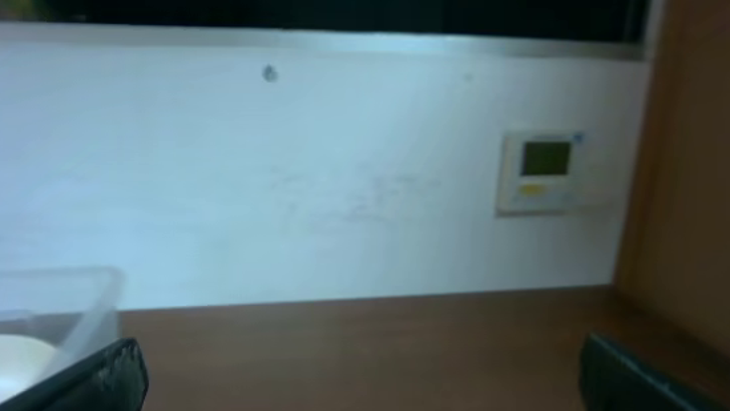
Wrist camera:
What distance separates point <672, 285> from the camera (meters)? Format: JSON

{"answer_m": 0.655}

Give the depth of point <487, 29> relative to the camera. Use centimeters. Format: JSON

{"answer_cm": 64.6}

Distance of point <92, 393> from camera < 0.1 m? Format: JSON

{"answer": true}

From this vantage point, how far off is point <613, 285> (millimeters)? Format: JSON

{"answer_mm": 756}

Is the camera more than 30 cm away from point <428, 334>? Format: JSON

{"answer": true}

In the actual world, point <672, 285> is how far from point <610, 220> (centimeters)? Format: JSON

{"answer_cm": 13.1}

